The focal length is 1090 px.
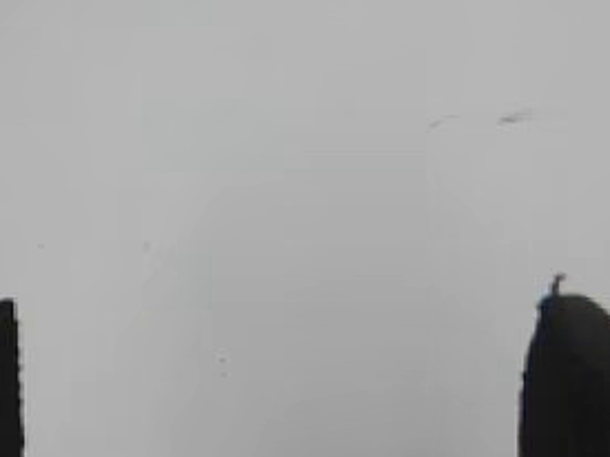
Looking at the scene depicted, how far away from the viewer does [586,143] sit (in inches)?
15.17

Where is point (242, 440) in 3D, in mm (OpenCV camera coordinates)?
(-18, 63, 328)

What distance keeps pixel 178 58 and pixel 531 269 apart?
0.14m

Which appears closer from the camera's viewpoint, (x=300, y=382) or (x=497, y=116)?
(x=300, y=382)

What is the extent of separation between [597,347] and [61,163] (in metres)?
0.29

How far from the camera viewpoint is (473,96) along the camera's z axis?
0.39m

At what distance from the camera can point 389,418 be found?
33.4cm

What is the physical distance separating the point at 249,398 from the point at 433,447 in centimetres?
5.7

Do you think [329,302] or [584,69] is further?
[584,69]

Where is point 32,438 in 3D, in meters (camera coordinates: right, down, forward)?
(-0.080, 0.061, 0.324)

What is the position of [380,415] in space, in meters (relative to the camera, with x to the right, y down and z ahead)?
(0.023, 0.057, 0.334)

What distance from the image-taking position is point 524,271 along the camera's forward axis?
0.36 metres

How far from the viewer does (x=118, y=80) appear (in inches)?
15.16

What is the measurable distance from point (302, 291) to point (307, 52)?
0.316 feet

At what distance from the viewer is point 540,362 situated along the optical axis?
115 millimetres

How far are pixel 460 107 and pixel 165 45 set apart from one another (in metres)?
0.11

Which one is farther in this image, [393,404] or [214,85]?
[214,85]

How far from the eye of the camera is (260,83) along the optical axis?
1.276 feet

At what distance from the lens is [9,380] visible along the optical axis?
0.373 ft

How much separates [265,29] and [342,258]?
98 millimetres

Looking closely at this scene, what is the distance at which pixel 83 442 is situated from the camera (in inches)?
12.75
